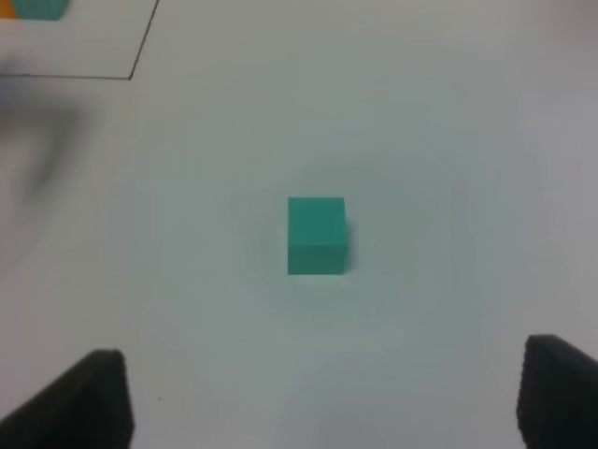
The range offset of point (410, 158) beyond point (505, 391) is 4.7 inches.
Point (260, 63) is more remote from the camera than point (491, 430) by 8.0 inches.
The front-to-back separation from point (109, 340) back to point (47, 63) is 6.5 inches.
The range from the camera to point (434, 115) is 20.3 inches.
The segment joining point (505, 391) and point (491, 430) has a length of 1.1 inches.
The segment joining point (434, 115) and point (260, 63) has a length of 6.8 inches.
